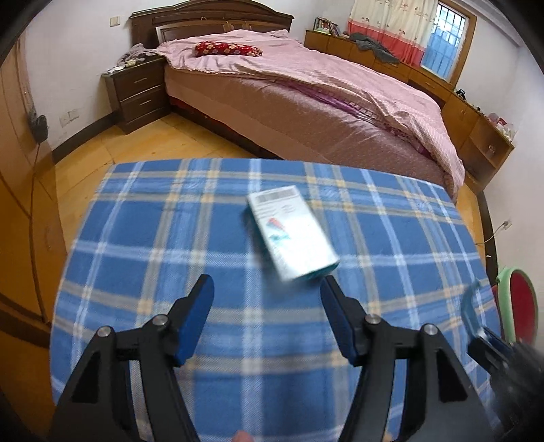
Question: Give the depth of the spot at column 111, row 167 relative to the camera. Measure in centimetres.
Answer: 22.0cm

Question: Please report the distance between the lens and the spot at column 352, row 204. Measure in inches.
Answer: 8.9in

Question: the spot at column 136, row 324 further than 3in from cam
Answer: yes

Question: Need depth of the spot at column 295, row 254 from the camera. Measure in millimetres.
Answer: 156mm

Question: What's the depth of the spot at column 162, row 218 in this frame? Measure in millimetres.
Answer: 185mm

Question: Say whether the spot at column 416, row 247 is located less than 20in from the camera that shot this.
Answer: yes

